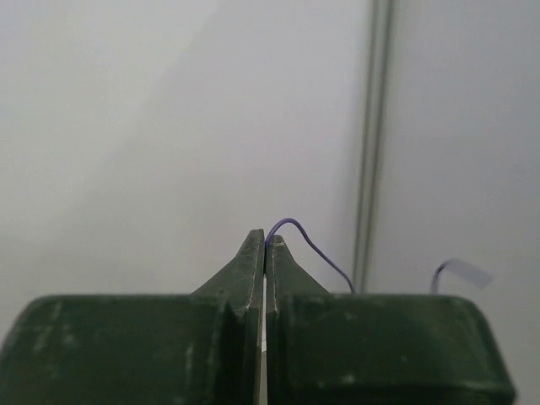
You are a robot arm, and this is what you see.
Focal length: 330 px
[INFO] closest between the spot at pixel (12, 133) and the spot at pixel (326, 65): spot at pixel (12, 133)
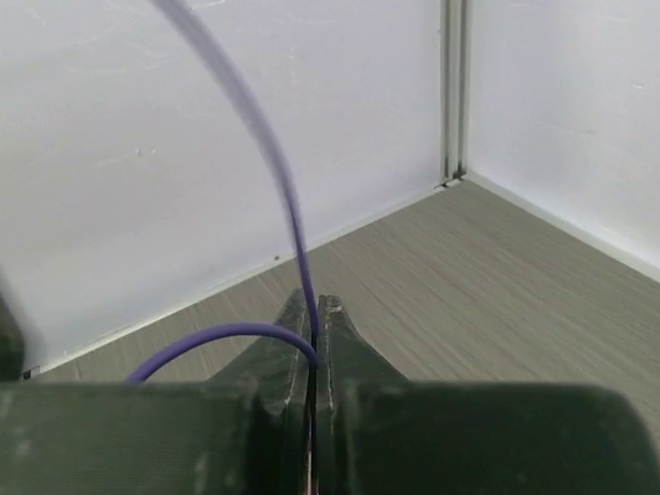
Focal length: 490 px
[INFO] closest between the spot at pixel (613, 445) and the spot at pixel (96, 108): spot at pixel (613, 445)
